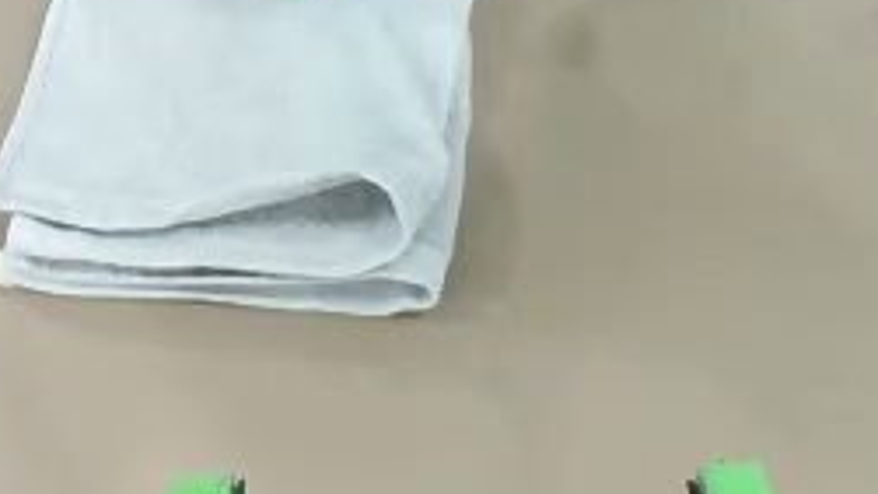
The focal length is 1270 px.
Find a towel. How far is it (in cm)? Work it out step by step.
Location: (236, 138)
Edges: (19, 111), (466, 133)
Span in pixels = sqrt((466 - 19)^2 + (133 - 111)^2) = 448 px
Real span ≈ 19.1 cm
Depth = focal length * real span / span in pixels = 1270 * 19.1 / 448 = 54.1 cm
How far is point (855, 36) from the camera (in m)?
0.56
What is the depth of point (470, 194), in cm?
51.0
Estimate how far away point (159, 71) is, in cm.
53.0
